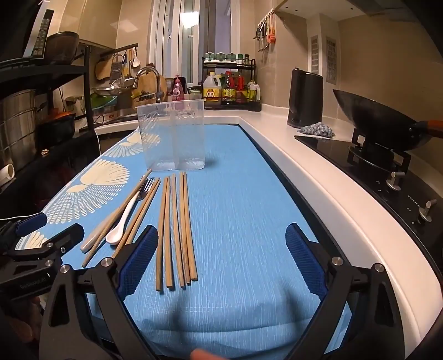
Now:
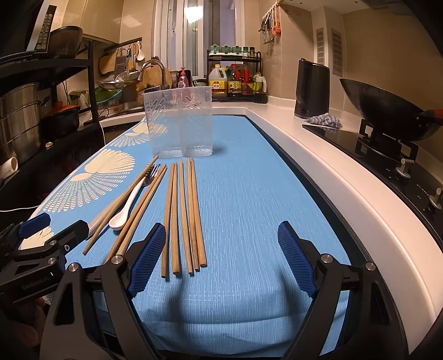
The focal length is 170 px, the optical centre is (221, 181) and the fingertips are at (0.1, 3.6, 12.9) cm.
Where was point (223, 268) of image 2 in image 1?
[212, 282]
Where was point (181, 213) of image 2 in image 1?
[174, 229]
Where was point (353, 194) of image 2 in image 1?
[340, 209]
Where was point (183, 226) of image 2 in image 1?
[175, 242]
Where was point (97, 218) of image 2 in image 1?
[94, 233]
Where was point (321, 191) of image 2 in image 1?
[309, 205]
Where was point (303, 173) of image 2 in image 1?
[293, 186]
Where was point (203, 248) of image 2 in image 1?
[194, 263]
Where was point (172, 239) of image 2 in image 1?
[165, 254]
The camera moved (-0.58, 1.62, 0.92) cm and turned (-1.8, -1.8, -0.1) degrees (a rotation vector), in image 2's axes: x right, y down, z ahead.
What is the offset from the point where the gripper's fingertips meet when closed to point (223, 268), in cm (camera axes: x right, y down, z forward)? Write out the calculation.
Same point in image 1: (212, 282)
Lens distortion: too large to triangulate
Depth ~ 14.4 cm
Right of the camera ~ 0.2 cm
Down from the camera ~ 8.1 cm
From the fingertips = (right, down, depth) - fingertips = (0.2, 8.1, 14.4) - (0.1, 3.6, 12.9) = (0.1, 4.5, 1.5) cm
If I closed now, would that point be between the fingertips? no
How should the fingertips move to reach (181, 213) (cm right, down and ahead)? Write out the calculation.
Same point in image 1: (174, 229)
Lens distortion: too large to triangulate
Depth ~ 19.5 cm
Right of the camera ~ -4.7 cm
Down from the camera ~ 3.9 cm
From the fingertips = (right, down, depth) - fingertips = (-4.7, 3.9, 19.5) - (0.1, 3.6, 12.9) = (-4.8, 0.3, 6.6) cm
If I closed now, would that point be between the fingertips? no
